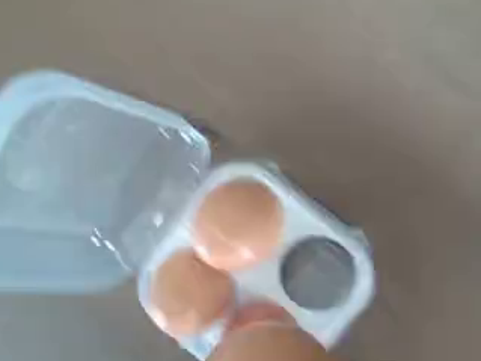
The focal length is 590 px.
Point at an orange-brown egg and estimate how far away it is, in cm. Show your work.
Position in the image: (192, 295)
Edge pixels: (160, 266), (214, 321)
Size in pixels = sqrt((214 - 160)^2 + (321 - 266)^2) = 77 px
True size ≈ 3.9 cm
Distance = focal length * true size / size in pixels = 590 * 3.9 / 77 = 29.9 cm
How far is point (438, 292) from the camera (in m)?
0.321
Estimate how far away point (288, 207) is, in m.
0.291
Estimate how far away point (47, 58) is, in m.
0.328
